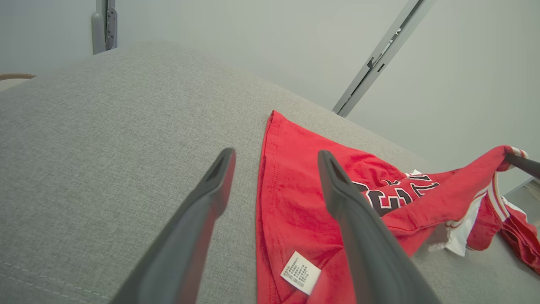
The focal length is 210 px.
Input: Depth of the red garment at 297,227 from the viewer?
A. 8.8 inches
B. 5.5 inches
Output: A.
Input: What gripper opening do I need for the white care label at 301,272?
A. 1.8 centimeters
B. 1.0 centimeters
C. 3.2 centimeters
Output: C.
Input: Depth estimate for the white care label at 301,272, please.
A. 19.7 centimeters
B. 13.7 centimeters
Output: A.
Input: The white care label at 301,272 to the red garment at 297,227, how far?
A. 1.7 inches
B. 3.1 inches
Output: A.
